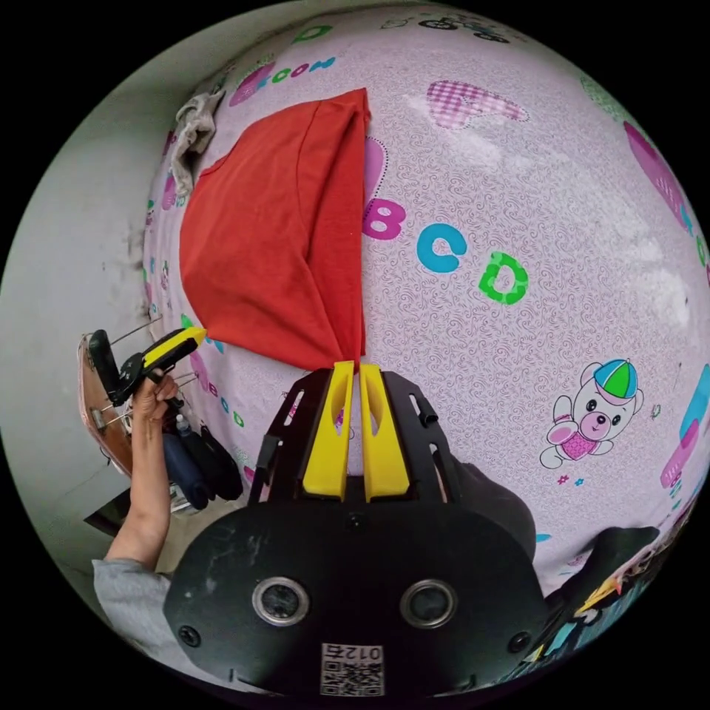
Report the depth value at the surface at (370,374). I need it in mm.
~110 mm
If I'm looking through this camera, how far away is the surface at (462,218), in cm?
~12.6 cm
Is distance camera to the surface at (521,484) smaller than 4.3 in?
no
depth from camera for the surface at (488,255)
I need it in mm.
~127 mm
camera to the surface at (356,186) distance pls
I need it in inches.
~5.5 in
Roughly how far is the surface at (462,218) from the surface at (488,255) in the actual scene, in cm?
~3.5 cm
